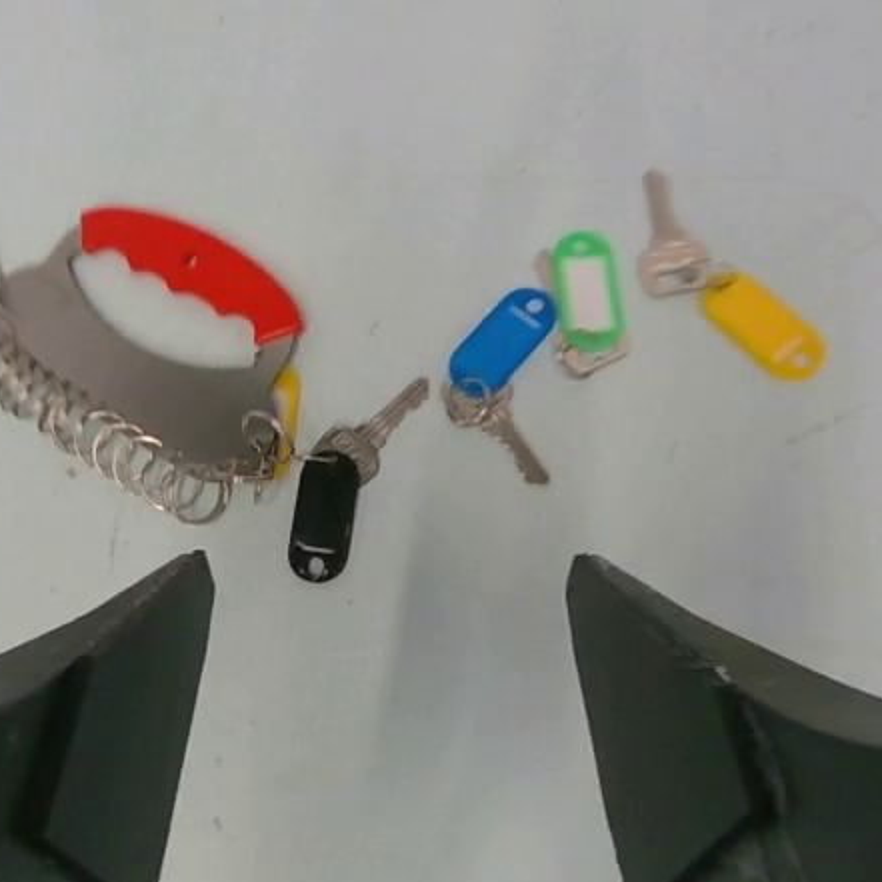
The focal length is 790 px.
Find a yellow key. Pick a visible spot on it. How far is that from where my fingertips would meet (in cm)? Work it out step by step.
Where the fingertips would meet: at (388, 574), depth ≈ 14.9 cm
Yellow key: at (761, 325), depth ≈ 27.6 cm
Forward = object depth - fingertip depth = 27.6 - 14.9 = 12.7 cm
Right of the fingertips ≈ 13.1 cm
Down from the fingertips ≈ -7.4 cm
Straight-line distance = √(forward² + right² + down²) = √(12.7² + 13.1² + (-7.4)²) = 19.7 cm
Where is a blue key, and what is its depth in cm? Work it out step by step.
Location: (513, 331)
Opposite edges: (462, 389), (544, 293)
Apparent size = √((544 - 462)² + (389 - 293)²) = 126 px
Real size ≈ 4.9 cm
Distance = focal length × real size / apparent size = 790 × 4.9 / 126 = 30.7 cm
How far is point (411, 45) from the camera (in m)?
0.335
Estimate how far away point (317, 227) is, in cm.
32.0
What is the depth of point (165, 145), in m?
0.344
